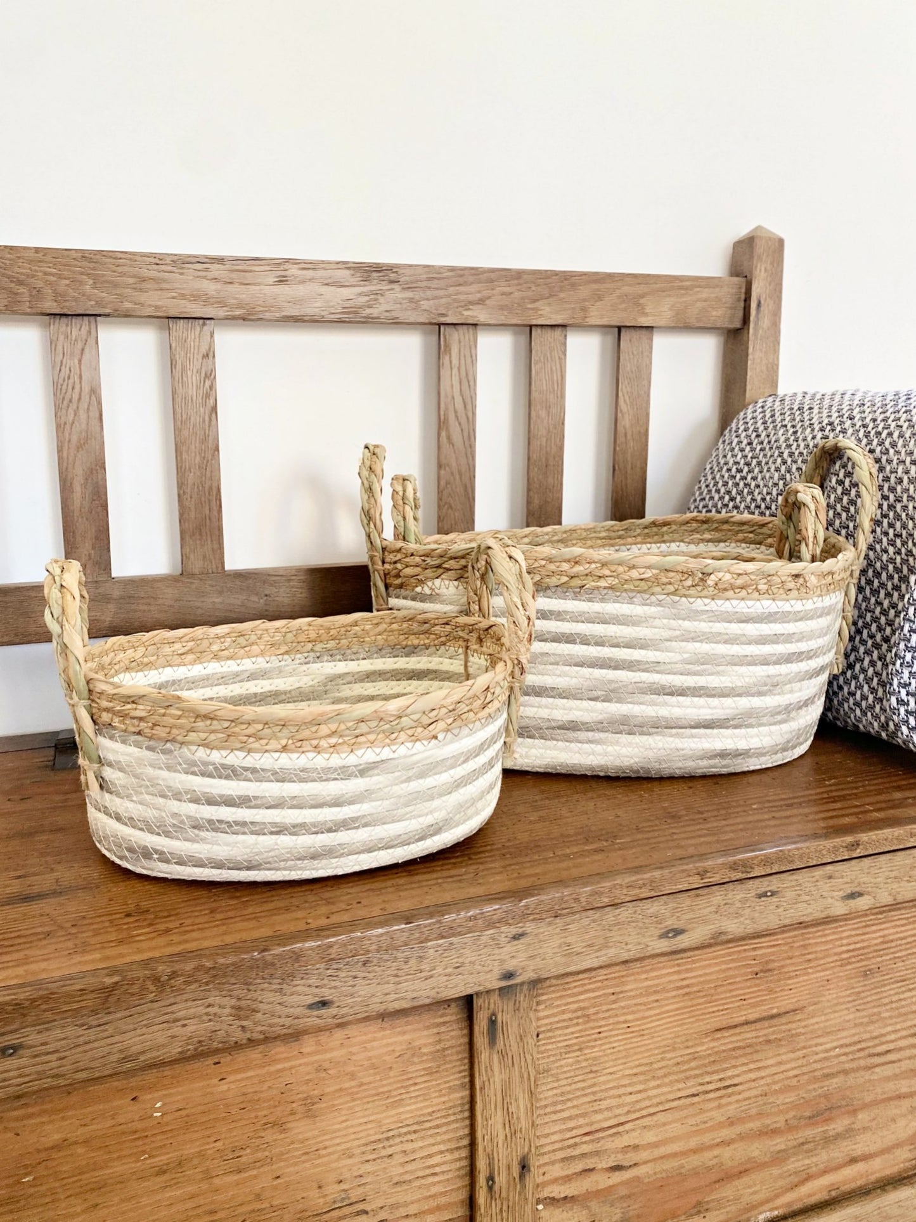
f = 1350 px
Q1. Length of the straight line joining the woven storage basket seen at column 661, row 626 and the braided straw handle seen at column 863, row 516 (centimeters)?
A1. About 18.4 centimeters

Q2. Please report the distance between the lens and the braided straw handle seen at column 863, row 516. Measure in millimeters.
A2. About 970 millimeters

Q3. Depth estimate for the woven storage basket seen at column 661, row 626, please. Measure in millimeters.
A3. About 906 millimeters

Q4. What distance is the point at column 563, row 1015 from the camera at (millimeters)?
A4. About 821 millimeters

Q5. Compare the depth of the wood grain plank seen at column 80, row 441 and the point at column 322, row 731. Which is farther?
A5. The wood grain plank seen at column 80, row 441

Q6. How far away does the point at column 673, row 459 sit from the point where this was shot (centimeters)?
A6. About 122.6 centimeters

